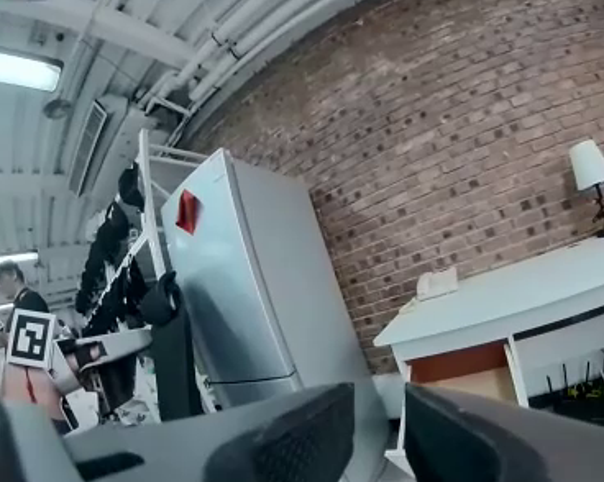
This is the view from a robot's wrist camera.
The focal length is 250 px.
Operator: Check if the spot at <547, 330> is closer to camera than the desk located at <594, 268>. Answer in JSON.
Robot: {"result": false}
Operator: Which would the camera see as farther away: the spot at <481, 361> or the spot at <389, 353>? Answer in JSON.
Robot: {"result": "spot at <389, 353>"}
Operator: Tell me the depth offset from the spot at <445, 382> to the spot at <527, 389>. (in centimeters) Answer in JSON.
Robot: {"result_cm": 9.3}
